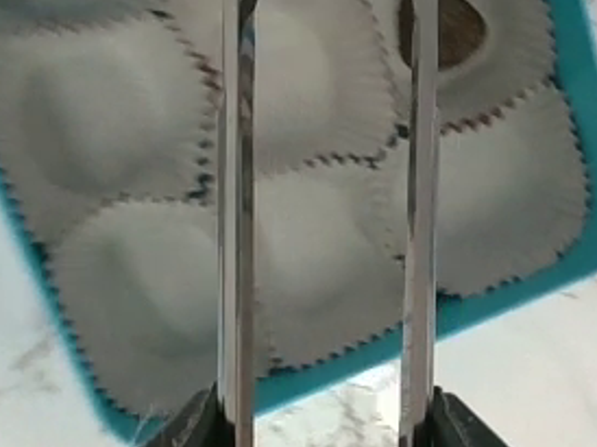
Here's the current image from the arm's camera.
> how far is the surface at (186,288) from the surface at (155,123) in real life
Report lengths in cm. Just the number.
6.1
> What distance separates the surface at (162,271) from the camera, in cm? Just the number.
30.1
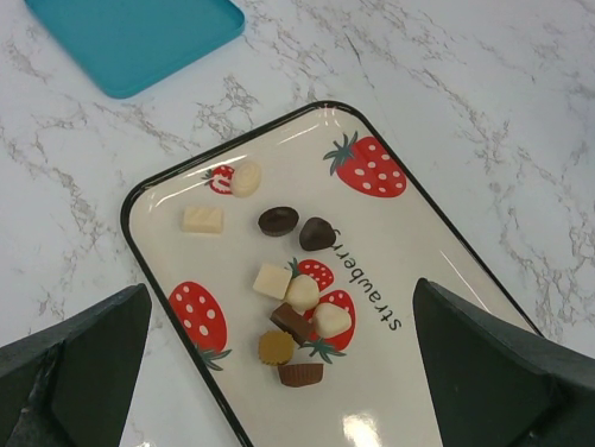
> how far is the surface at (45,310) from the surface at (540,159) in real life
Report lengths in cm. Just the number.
51.6
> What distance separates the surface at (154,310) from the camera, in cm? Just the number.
38.6
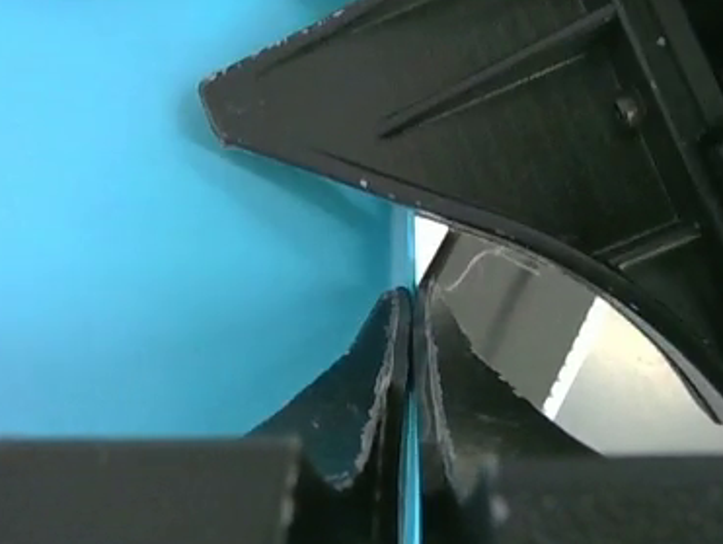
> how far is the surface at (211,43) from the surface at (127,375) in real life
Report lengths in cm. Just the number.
7.5
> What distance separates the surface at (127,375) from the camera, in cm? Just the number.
17.4
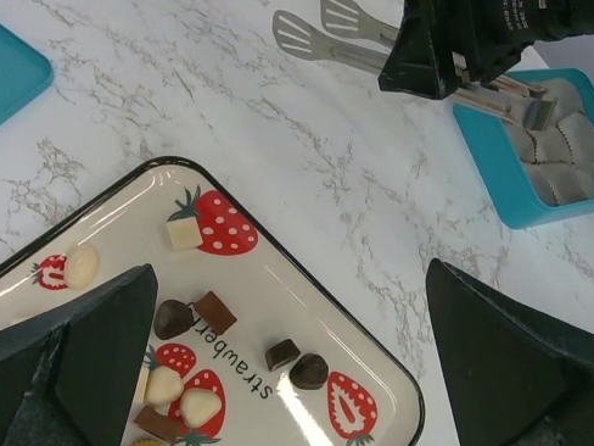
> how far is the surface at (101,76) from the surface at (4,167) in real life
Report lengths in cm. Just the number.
13.5
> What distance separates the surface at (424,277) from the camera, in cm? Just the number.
50.7
